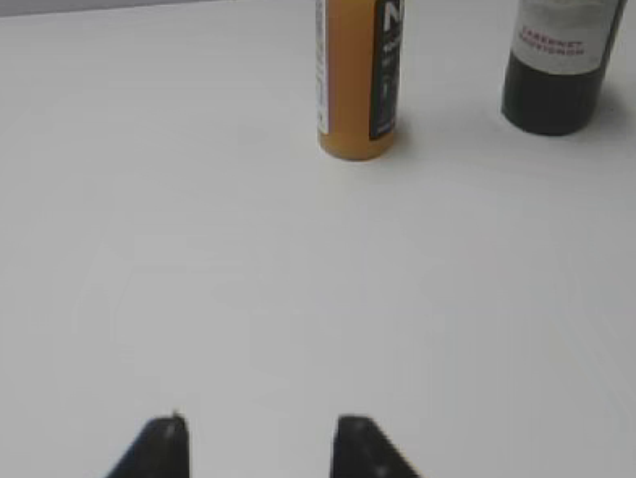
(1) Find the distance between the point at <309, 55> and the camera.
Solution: The point at <309, 55> sits 59.0 centimeters from the camera.
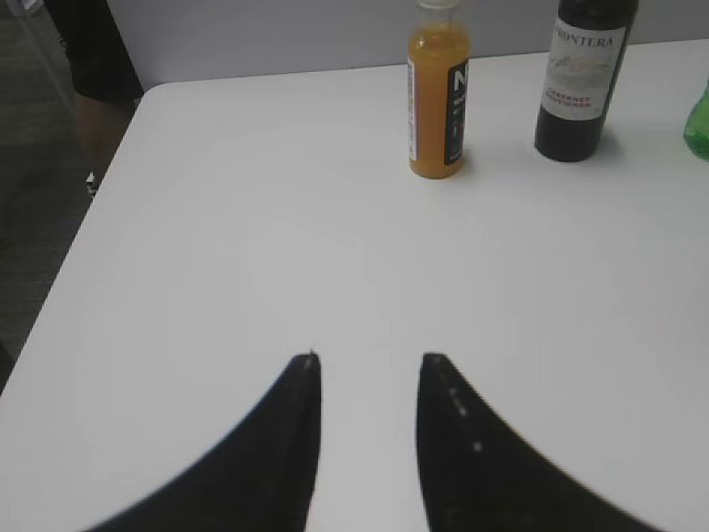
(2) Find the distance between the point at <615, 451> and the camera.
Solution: The point at <615, 451> sits 32.4 centimeters from the camera.
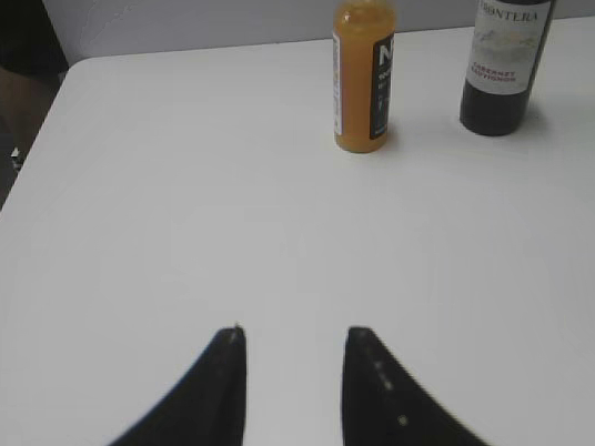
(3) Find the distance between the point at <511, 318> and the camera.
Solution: The point at <511, 318> sits 38.1 centimeters from the camera.
